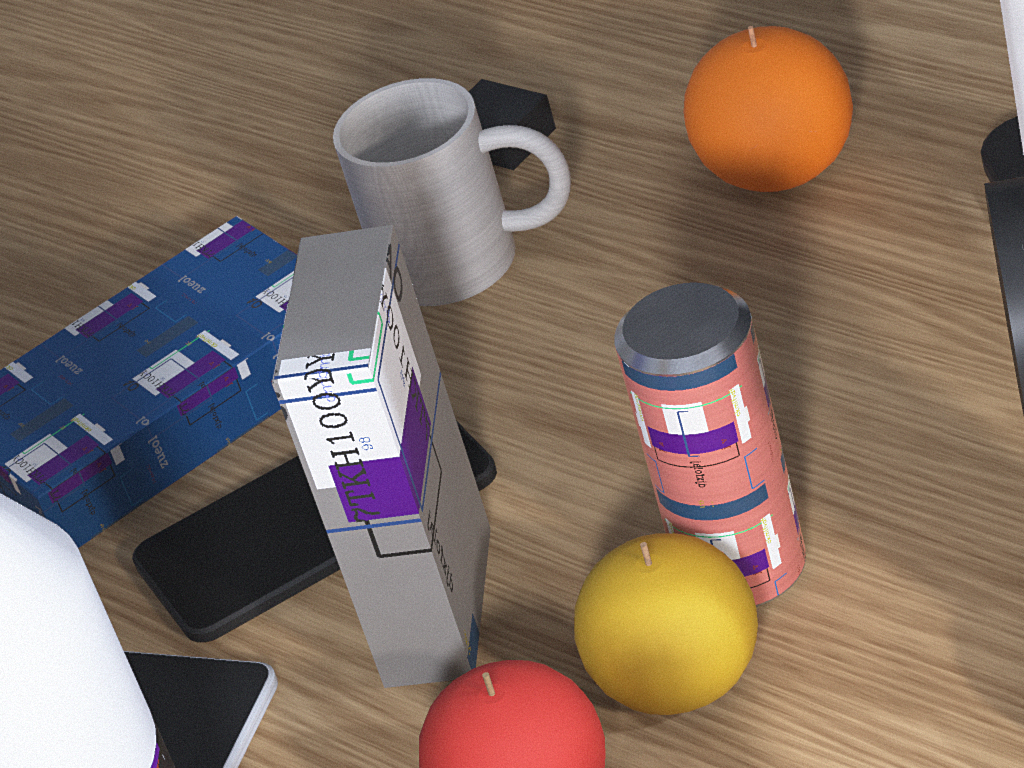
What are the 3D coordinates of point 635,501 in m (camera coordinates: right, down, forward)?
(0.052, 0.050, 1.273)

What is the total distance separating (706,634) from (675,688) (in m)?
0.024

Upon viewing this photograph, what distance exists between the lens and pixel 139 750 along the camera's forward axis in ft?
3.241

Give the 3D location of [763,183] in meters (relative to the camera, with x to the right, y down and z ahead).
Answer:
(0.116, -0.092, 1.389)

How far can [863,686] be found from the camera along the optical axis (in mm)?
1163

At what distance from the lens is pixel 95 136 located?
158.7cm

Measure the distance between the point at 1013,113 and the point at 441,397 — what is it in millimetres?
356

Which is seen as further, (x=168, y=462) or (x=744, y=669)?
(x=168, y=462)

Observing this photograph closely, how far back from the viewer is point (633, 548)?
1157 mm

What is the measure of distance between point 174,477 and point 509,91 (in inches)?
10.89

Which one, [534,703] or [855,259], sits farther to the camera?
[855,259]

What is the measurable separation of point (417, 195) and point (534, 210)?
0.065 m

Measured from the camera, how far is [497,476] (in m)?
1.306

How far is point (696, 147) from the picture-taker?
139.7 centimetres

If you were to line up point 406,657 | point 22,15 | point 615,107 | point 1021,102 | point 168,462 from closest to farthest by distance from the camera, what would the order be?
point 1021,102, point 406,657, point 168,462, point 615,107, point 22,15

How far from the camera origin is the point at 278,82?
1.586 m

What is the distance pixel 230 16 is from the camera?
1.648 meters
